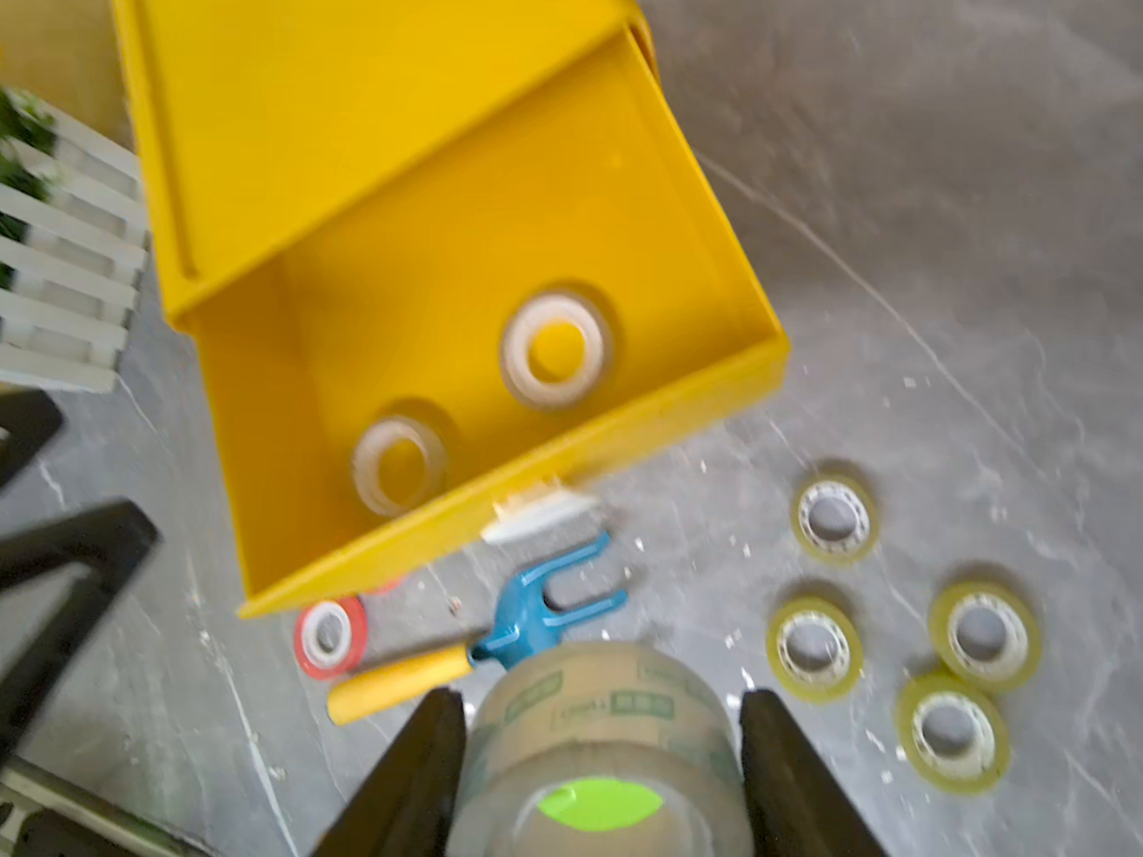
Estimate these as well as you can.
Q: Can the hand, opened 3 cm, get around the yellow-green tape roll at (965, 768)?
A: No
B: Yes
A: A
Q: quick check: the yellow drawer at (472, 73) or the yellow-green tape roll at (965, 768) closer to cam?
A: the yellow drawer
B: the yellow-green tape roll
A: A
